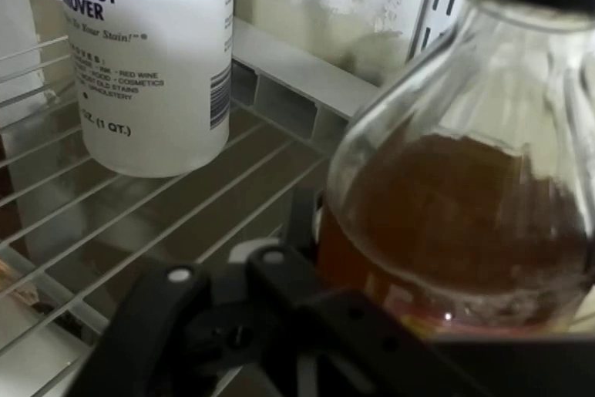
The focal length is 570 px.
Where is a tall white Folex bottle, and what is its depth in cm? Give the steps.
Location: (156, 28)
Endpoints: (65, 17), (232, 17)
Span in pixels = 232 - 65 = 167 px
Physical span ≈ 7.5 cm
Depth = focal length · physical span / span in pixels = 570 · 7.5 / 167 = 25.6 cm
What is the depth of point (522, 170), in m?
0.122
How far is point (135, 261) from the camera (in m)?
0.272
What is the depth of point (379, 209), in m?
0.128
